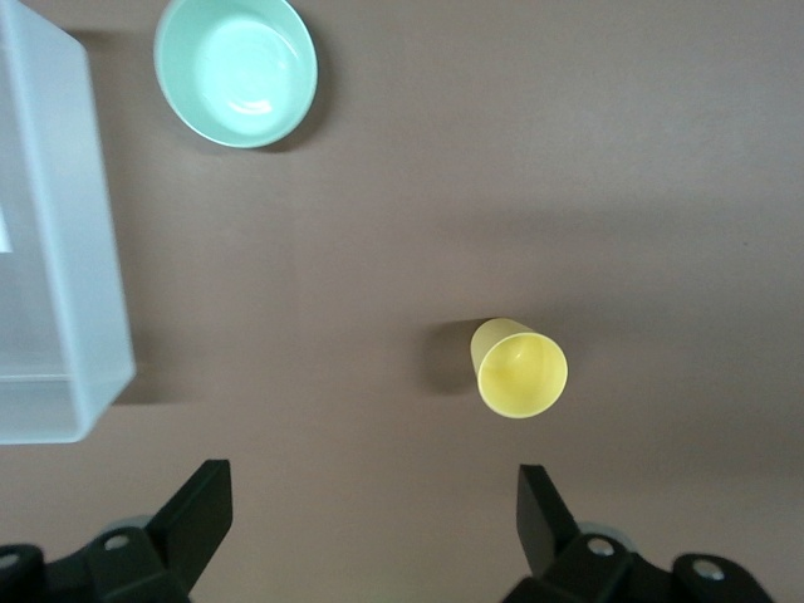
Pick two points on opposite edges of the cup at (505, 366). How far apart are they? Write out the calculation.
Physical size ≈ 8.6 cm
Endpoints: (471, 349), (560, 393)
Apparent size = √((560 - 471)² + (393 - 349)²) = 99 px
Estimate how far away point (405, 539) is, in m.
0.538
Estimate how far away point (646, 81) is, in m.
0.433
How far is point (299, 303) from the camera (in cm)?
46.3
